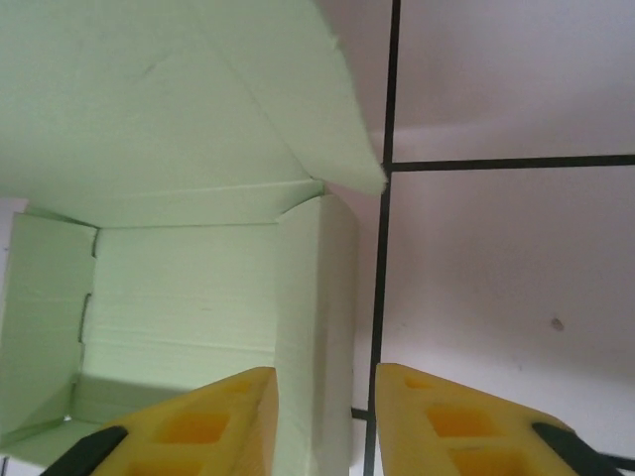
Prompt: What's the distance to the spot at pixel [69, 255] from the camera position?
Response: ~201 millimetres

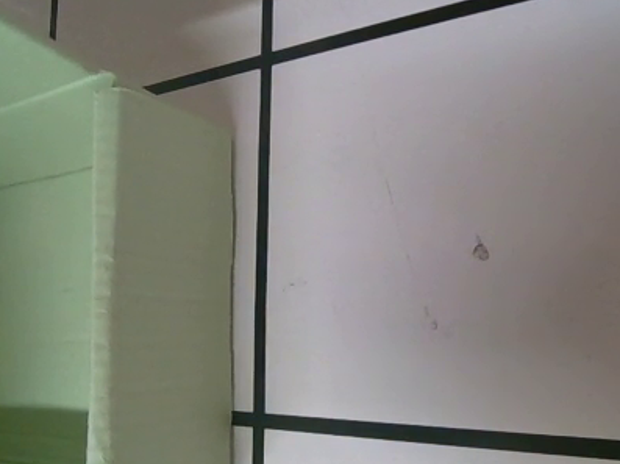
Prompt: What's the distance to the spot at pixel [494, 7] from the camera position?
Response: ~143 millimetres

